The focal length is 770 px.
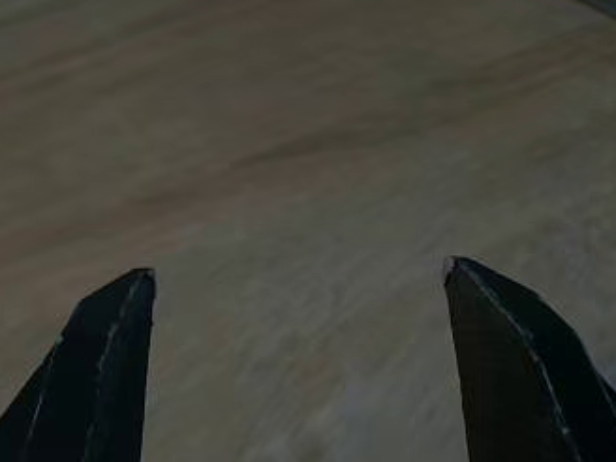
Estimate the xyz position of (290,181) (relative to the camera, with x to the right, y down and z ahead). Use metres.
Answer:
(-0.008, -0.020, 0.308)

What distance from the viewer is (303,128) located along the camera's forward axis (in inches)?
13.34

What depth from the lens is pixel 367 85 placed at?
36.3 cm

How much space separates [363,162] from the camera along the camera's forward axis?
12.31 inches

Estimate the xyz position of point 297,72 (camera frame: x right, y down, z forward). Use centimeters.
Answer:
(-0.6, -8.0, 38.3)

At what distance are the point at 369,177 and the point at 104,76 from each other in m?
0.18

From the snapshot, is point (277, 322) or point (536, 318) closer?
point (536, 318)

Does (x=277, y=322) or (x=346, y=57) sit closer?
(x=277, y=322)

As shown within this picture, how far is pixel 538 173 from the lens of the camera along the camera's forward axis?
11.55 inches

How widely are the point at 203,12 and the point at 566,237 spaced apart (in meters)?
0.28

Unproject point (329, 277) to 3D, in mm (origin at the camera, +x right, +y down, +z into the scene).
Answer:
(7, 15, 262)

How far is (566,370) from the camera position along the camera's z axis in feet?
0.27

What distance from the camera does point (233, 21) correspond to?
0.44 m

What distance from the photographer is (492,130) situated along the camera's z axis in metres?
0.32

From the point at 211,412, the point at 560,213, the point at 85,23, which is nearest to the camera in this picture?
the point at 211,412

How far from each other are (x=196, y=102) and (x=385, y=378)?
0.640ft

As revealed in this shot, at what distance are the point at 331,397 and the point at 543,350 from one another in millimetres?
142

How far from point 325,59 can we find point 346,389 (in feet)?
0.70

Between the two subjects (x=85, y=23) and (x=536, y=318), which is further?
(x=85, y=23)

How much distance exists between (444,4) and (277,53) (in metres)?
0.10

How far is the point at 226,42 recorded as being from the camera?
422mm

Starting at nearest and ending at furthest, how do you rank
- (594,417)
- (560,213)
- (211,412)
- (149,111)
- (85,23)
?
1. (594,417)
2. (211,412)
3. (560,213)
4. (149,111)
5. (85,23)

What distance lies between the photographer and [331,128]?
33.6cm
